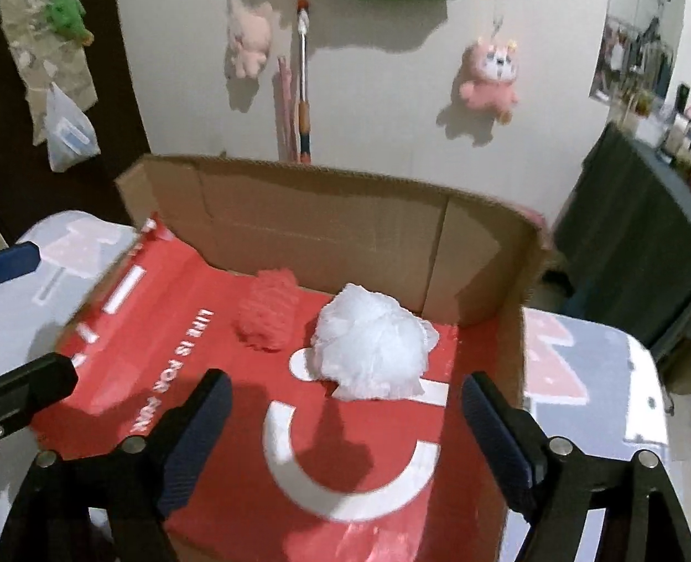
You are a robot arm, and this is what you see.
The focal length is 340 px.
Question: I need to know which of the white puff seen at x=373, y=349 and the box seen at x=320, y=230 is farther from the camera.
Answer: the box

